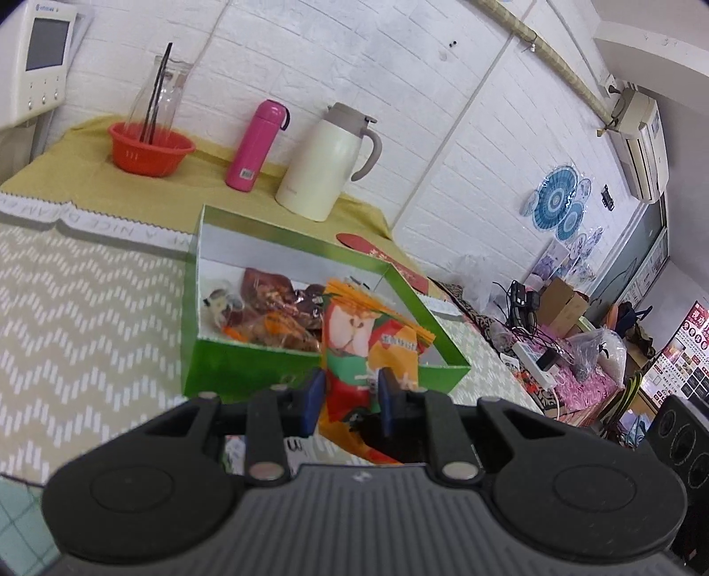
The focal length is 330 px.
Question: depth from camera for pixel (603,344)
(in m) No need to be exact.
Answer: Around 1.54 metres

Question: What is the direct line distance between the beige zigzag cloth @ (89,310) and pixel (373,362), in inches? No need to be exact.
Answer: Around 10 inches

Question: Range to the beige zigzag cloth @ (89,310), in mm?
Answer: Around 208 millimetres

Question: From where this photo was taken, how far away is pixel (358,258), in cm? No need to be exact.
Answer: Around 46 centimetres

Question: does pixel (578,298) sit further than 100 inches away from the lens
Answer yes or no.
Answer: No

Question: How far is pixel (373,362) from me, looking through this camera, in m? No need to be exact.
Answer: Around 0.15 metres

